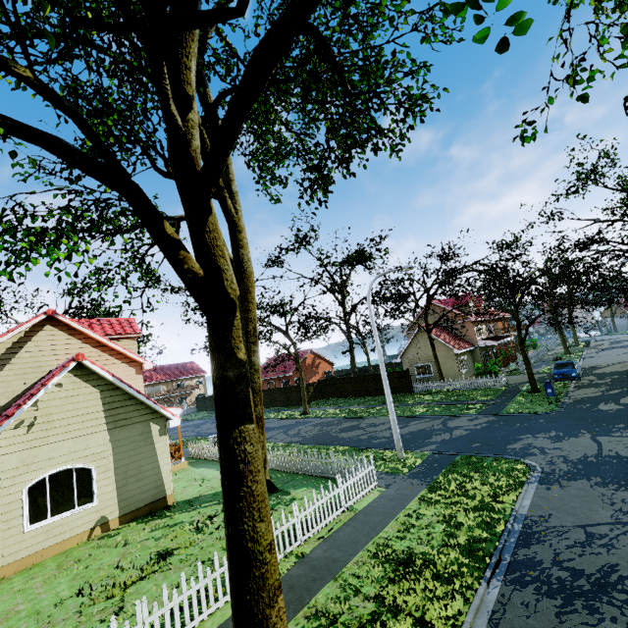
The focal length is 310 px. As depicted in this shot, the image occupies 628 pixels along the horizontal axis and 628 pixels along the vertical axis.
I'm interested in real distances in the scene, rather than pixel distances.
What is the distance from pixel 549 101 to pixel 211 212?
6855 mm

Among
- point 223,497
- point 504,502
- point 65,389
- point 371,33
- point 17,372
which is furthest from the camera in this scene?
point 17,372

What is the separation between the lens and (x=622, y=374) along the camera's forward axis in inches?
927

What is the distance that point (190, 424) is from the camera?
132ft

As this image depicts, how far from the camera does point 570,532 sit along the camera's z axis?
7422 mm

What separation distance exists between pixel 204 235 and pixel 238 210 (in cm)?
1060

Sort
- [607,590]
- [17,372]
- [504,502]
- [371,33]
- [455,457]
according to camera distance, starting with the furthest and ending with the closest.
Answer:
[17,372] > [455,457] > [371,33] > [504,502] > [607,590]

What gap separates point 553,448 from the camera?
12328mm

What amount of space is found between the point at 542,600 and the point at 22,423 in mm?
14963

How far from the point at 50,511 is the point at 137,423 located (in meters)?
3.62

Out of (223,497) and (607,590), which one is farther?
(607,590)

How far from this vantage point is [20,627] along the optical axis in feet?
23.6

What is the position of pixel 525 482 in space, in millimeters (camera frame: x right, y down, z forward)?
(6798, 5410, 10094)

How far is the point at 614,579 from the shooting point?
19.4 feet

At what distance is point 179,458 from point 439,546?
641 inches

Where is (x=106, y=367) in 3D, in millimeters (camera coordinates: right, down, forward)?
(-11226, 2893, 16984)

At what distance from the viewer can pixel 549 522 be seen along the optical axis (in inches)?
312

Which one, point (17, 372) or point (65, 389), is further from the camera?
point (17, 372)

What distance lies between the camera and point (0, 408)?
45.3 ft

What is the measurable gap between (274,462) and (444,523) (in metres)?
9.16

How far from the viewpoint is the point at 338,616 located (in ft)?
20.0

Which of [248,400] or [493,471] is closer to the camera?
[248,400]

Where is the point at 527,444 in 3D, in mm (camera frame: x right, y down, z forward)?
(9054, 5515, 13320)
